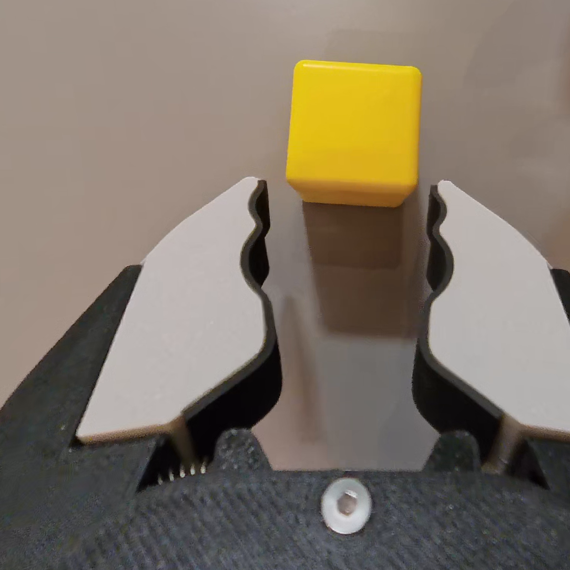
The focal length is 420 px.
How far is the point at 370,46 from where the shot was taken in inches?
6.34

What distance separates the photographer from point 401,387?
16.9 cm

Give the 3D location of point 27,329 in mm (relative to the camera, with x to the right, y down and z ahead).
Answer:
(-98, 15, 192)

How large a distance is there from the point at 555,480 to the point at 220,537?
0.139 feet

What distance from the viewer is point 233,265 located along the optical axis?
0.313ft

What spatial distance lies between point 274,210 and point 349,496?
0.426ft

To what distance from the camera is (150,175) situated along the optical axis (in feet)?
0.59

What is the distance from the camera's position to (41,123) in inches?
7.31

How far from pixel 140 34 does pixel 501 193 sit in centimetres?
16.5

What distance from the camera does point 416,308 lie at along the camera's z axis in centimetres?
16.6

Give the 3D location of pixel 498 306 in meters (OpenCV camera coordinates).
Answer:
(0.042, 0.004, 0.078)

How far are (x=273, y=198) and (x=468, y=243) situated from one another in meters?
0.10

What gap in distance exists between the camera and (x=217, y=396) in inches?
2.84

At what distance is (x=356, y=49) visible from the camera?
0.16 metres

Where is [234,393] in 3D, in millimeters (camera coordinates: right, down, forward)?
(-7, 16, 73)

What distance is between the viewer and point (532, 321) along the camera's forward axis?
0.07m
